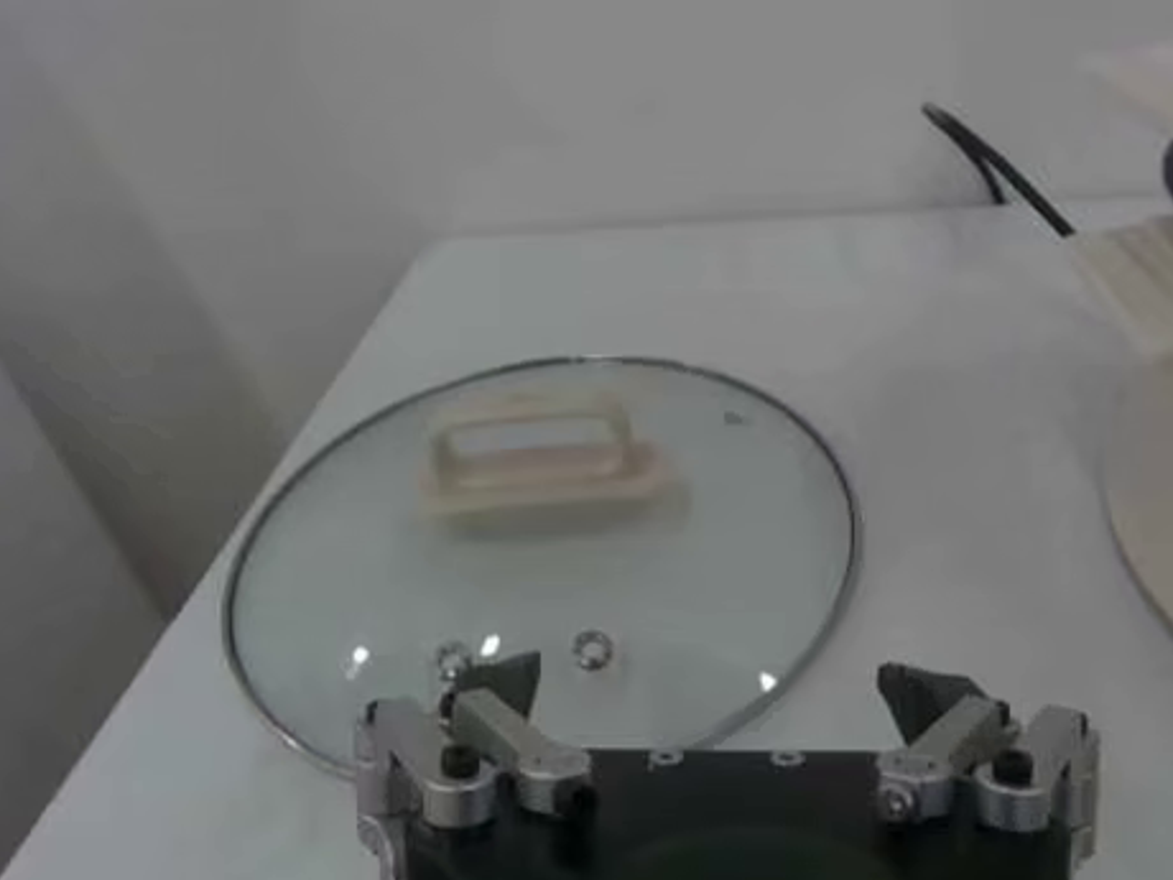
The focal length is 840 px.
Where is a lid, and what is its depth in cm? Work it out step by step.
Position in the image: (580, 508)
Edges: (231, 581), (859, 534)
Apparent size = √((859 − 231)² + (581 − 534)²) = 630 px
True size ≈ 27.5 cm
Depth = focal length × true size / apparent size = 840 × 27.5 / 630 = 36.7 cm
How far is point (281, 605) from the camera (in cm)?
35.2
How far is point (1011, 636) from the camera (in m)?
0.322
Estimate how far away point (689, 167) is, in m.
0.631
